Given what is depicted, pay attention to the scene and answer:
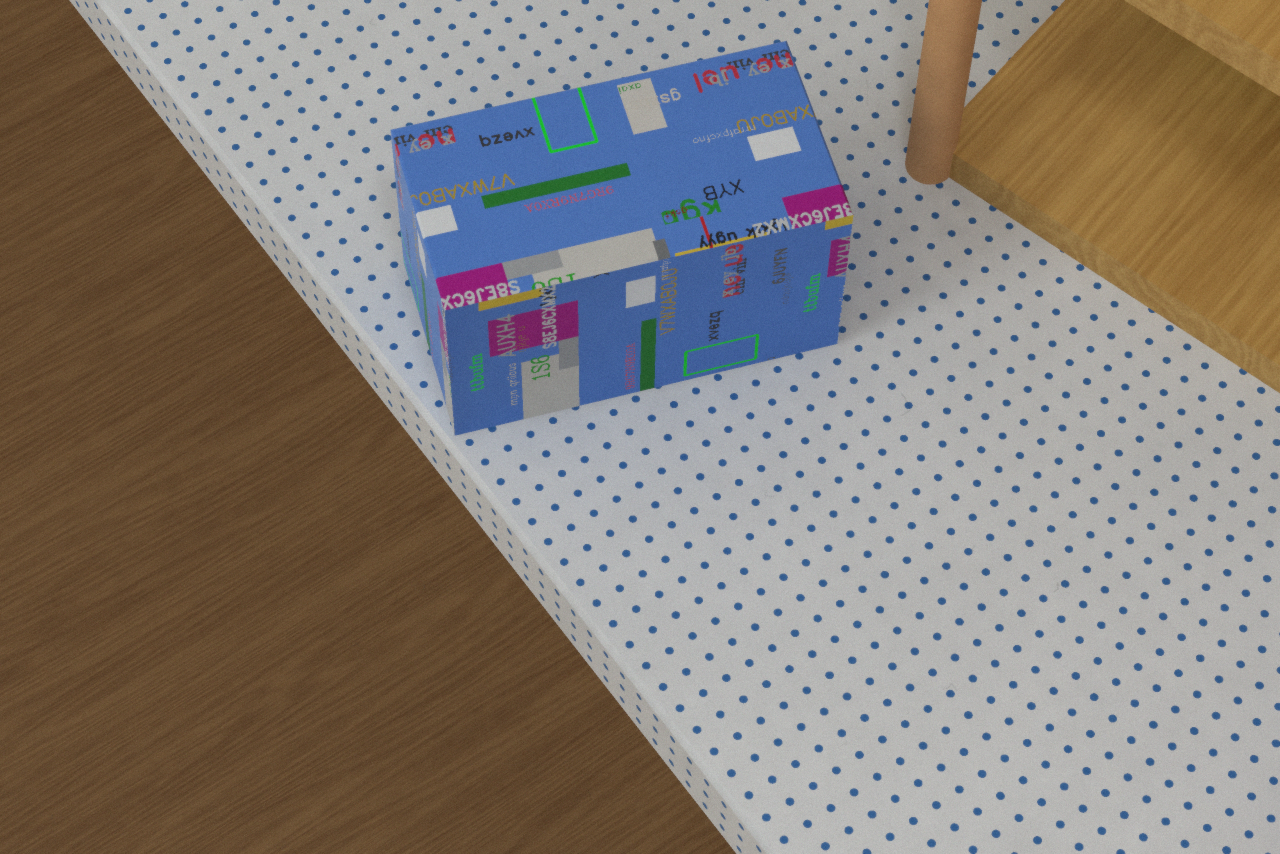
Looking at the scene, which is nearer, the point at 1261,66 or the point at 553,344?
the point at 1261,66

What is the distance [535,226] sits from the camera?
0.918m

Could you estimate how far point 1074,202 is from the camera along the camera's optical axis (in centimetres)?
99.8

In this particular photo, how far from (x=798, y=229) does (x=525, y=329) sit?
0.086 meters

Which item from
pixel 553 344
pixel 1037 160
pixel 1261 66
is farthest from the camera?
pixel 1037 160

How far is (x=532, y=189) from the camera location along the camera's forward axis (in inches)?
36.39

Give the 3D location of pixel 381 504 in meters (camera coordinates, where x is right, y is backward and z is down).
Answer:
(-0.167, -2.012, 0.050)

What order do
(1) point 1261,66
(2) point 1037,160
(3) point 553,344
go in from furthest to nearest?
1. (2) point 1037,160
2. (3) point 553,344
3. (1) point 1261,66

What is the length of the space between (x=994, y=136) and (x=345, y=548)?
1046 mm

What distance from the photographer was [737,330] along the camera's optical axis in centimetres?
96.1

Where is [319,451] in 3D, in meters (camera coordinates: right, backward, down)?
(-0.209, -2.032, 0.016)

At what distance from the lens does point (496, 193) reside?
92.3 cm

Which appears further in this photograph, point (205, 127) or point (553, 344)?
point (205, 127)

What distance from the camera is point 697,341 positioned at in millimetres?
959

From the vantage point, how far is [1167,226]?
3.260 ft

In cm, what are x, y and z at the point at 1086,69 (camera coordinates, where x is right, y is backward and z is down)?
(14.7, -102.4, -11.8)

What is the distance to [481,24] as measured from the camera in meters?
1.048

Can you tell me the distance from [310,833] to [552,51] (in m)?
0.949

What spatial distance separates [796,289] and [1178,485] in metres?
0.133

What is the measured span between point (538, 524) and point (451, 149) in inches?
4.63

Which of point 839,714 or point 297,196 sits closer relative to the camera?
point 839,714

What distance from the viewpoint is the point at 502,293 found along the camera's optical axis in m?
0.906

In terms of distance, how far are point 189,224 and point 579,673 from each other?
0.430m
